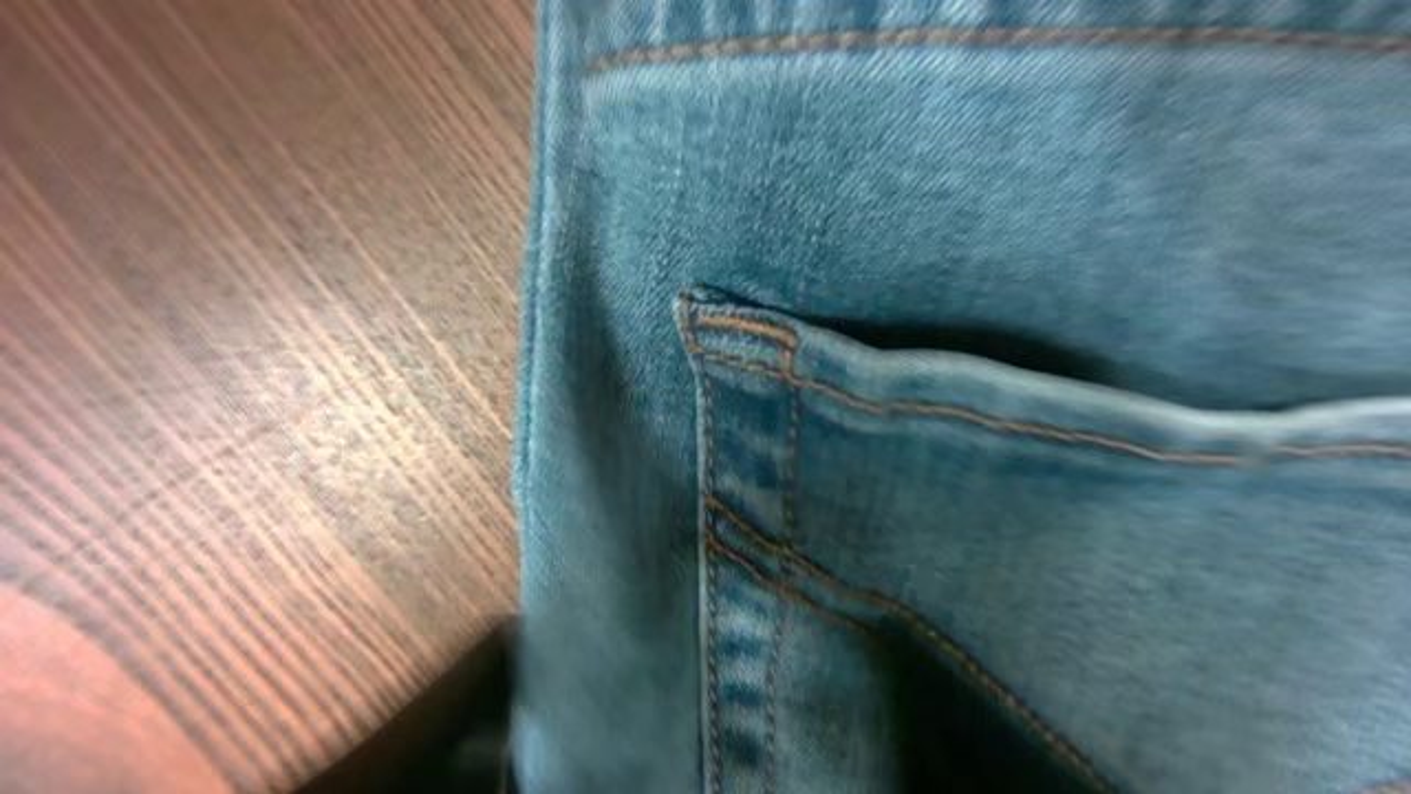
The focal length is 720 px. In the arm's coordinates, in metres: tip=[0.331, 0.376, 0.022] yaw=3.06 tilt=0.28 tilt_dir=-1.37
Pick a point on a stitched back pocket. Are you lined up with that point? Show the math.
Stitched back pocket: at (1059, 596)
Going straight down, the gripper lands at: (716, 556)
Error right in the picture ≈ 0.058 m
Error up in the picture ≈ -0.003 m
Picture right, in the arm's axes = (cos(yaw), sin(yaw)) = (cos(3.06), sin(3.06)) = (-0.997, 0.082)
Picture up, in the arm's axes = (-sin(yaw), cos(yaw)) = (-0.082, -0.997)
Move = error right × picture right + error up × picture up = 0.058 × (-0.997, 0.082) + (-0.003) × (-0.082, -0.997) = (-0.058, 0.008) m
Target = tip + move = (0.331, 0.376) + (-0.058, 0.008) = (0.273, 0.384) m
Distance to move = √((-0.058)² + 0.008²) = 0.059 m
Lined up (within 0.02 m)? 0.059 ≥ 0.02, so no
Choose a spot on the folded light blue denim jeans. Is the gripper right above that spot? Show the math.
Folded light blue denim jeans: at (995, 331)
Going straight down, the gripper lands at: (716, 556)
Error right in the picture ≈ 0.045 m
Error up in the picture ≈ 0.041 m
Picture right, in the arm's axes = (cos(yaw), sin(yaw)) = (cos(3.06), sin(3.06)) = (-0.997, 0.082)
Picture up, in the arm's axes = (-sin(yaw), cos(yaw)) = (-0.082, -0.997)
Move = error right × picture right + error up × picture up = 0.045 × (-0.997, 0.082) + 0.041 × (-0.082, -0.997) = (-0.048, -0.037) m
Target = tip + move = (0.331, 0.376) + (-0.048, -0.037) = (0.283, 0.339) m
Distance to move = √((-0.048)² + (-0.037)²) = 0.061 m
Lined up (within 0.02 m)? 0.061 ≥ 0.02, so no
